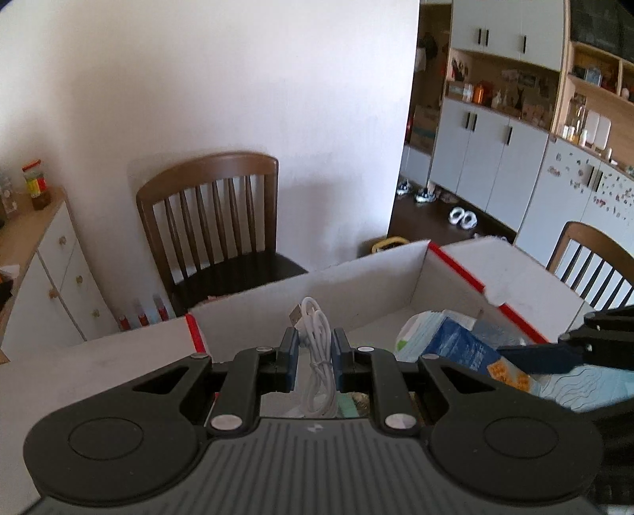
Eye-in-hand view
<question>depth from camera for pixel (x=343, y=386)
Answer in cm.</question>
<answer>~9.4 cm.</answer>
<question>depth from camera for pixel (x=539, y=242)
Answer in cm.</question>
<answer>~166.5 cm.</answer>
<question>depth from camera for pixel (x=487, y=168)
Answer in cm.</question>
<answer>~190.3 cm.</answer>
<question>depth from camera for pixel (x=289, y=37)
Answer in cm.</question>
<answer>~70.8 cm.</answer>
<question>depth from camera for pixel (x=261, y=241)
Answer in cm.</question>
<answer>~103.9 cm.</answer>
